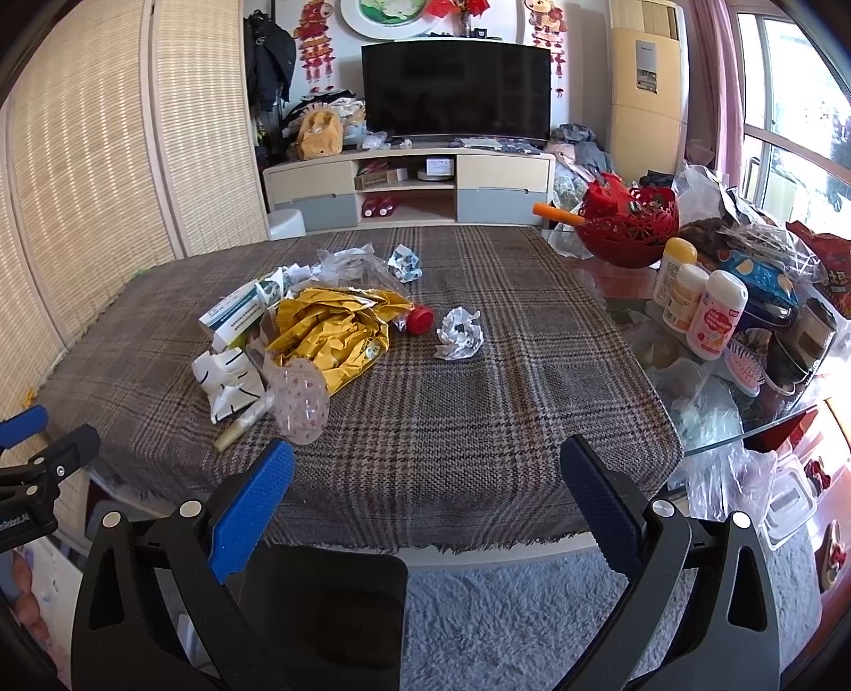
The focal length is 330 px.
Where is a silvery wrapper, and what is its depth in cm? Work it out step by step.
Location: (462, 337)
Opposite edges: (436, 331), (483, 336)
Size in the image = √((483 − 436)² + (336 − 331)²) = 47 px
True size ≈ 4.5 cm
Depth = focal length × true size ÷ size in the image = 330 × 4.5 ÷ 47 = 31.6 cm
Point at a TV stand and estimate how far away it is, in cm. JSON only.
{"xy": [494, 188], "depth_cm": 143.9}
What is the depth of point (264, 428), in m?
0.26
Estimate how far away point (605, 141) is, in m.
1.44
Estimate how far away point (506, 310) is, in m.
0.38
